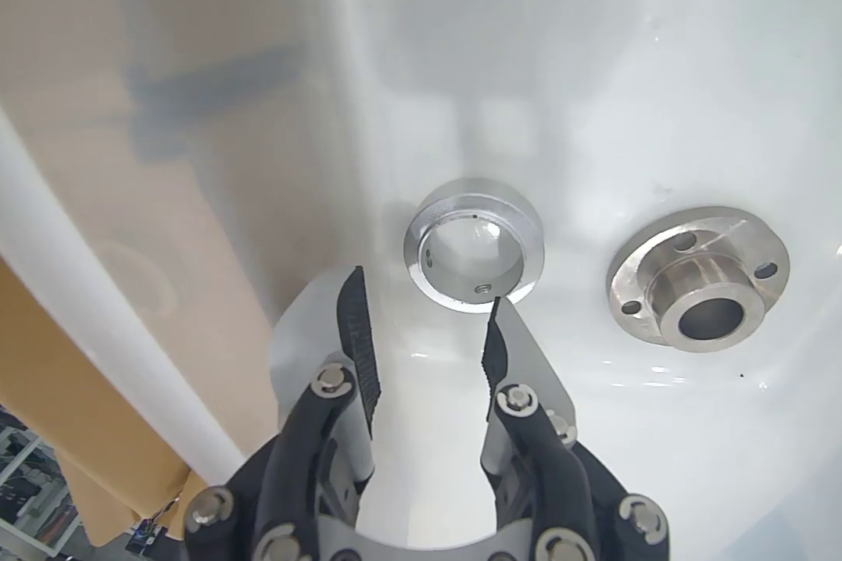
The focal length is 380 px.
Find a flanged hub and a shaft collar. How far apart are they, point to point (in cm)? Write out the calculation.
Flanged hub: at (640, 281), depth ≈ 12.9 cm
Shaft collar: at (482, 198), depth ≈ 12.4 cm
Difference across the image ≈ 6.2 cm
Depth difference = 12.9 - 12.4 = 0.5 cm
Straight-line distance = sqrt(difference across the image^2 + depth difference^2) = sqrt(6.2^2 + 0.5^2) = 6.2 cm
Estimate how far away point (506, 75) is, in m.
0.10
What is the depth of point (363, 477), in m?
0.09
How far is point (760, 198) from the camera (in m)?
0.11
